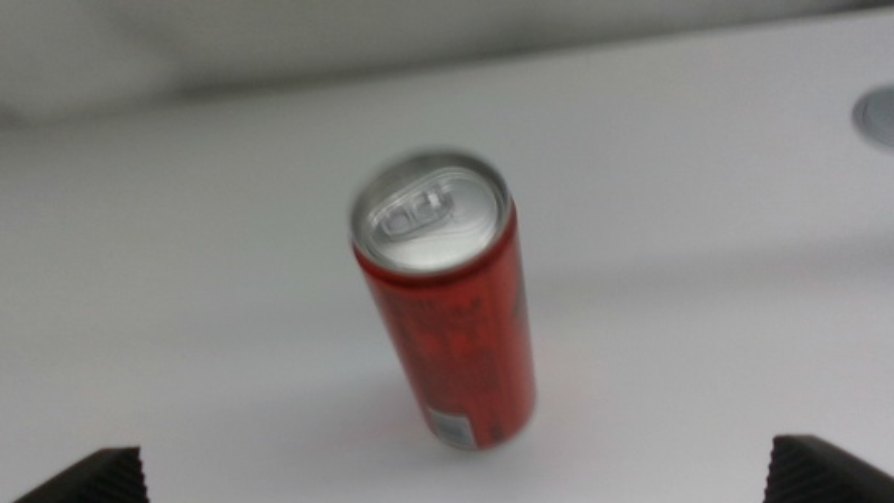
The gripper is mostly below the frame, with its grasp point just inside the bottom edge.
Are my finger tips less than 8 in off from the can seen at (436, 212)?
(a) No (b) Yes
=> b
